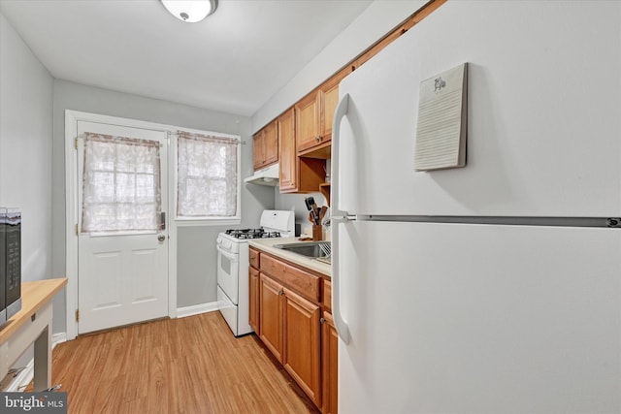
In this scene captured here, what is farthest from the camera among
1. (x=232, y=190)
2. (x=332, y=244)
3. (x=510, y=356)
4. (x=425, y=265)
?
(x=232, y=190)

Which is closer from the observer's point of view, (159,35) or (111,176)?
(159,35)

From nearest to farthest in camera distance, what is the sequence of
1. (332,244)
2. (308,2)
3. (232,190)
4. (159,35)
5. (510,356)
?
(510,356) → (332,244) → (308,2) → (159,35) → (232,190)

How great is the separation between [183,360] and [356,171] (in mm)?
2257

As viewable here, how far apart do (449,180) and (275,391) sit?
1.87 m

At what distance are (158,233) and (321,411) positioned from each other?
244cm

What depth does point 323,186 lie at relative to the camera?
228 centimetres

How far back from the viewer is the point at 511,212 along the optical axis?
492 mm

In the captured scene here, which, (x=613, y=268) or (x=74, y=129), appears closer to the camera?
(x=613, y=268)

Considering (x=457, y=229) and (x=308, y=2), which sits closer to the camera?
(x=457, y=229)

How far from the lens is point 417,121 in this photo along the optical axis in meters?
0.64

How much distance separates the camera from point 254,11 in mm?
1681

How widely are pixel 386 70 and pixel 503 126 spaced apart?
14.1 inches

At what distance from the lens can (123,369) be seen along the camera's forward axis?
81.0 inches

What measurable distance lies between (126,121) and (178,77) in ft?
2.68

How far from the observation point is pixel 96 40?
77.2 inches

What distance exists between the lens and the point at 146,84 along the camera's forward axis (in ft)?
8.68

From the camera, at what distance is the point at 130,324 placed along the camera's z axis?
2.82 meters

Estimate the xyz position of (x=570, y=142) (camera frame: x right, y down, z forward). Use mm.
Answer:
(410, -103, 423)

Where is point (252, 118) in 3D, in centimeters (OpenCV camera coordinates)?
(-76, -116, 353)

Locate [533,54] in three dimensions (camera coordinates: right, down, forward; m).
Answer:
(0.39, -0.27, 0.47)

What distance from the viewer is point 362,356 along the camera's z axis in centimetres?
80

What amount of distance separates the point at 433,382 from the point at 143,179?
3.14 meters
